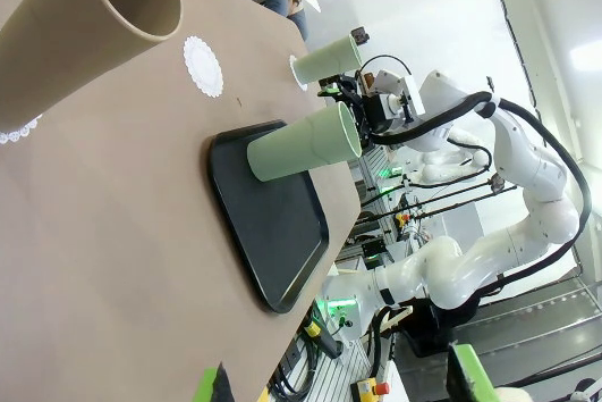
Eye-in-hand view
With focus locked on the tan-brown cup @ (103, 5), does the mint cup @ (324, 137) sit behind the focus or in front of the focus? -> behind the focus
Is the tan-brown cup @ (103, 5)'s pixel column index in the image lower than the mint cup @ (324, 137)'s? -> yes
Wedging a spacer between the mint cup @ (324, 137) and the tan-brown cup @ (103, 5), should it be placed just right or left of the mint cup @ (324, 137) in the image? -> left
